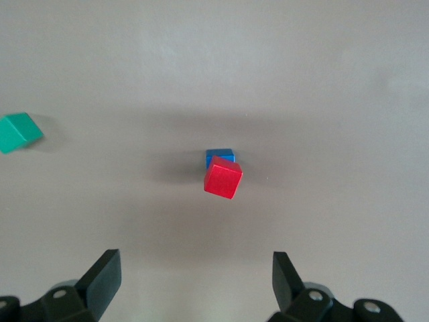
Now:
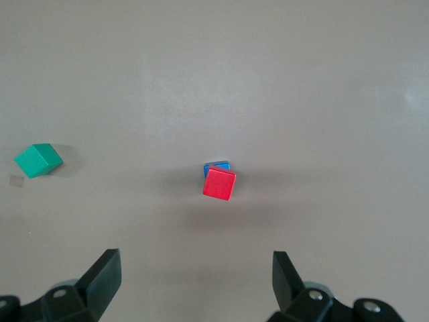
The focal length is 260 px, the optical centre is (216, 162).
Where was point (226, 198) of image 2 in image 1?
[230, 197]
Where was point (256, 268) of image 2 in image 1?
[249, 258]
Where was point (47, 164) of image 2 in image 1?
[25, 140]
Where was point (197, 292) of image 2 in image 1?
[187, 276]
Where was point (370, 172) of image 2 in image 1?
[381, 172]
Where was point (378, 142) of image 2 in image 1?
[396, 142]
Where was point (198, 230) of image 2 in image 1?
[193, 218]
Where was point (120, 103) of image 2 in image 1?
[113, 72]
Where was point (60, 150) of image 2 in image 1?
[40, 122]
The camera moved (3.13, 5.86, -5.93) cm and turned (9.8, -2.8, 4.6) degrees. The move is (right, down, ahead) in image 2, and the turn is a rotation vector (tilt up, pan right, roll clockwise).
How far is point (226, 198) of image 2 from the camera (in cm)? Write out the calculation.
In image 1: (230, 197)
Lens distortion: small
Corrected for the turn = (230, 197) rotated by (-9.8, 2.8, -4.6) degrees = (248, 242)
Disparity in y = 242 − 198 = 44 px
Pixels from centre = 242 − 162 = 80 px
Depth = (focal length × move down − pixels from centre × move ahead) ÷ disparity = (260 × 5.86 − 80 × (-5.93)) ÷ 44 = (1523.6 − (-474.4)) ÷ 44 = 1998 ÷ 44 = 45.4 cm
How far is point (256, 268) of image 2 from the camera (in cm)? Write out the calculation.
In image 1: (249, 258)
Lens distortion: small
Corrected for the turn = (249, 258) rotated by (-9.8, 2.8, -4.6) degrees = (276, 310)
Disparity in y = 310 − 268 = 42 px
Pixels from centre = 310 − 162 = 148 px
Depth = (focal length × move down − pixels from centre × move ahead) ÷ disparity = (260 × 5.86 − 148 × (-5.93)) ÷ 42 = (1523.6 − (-877.64)) ÷ 42 = 2401.24 ÷ 42 = 57.2 cm
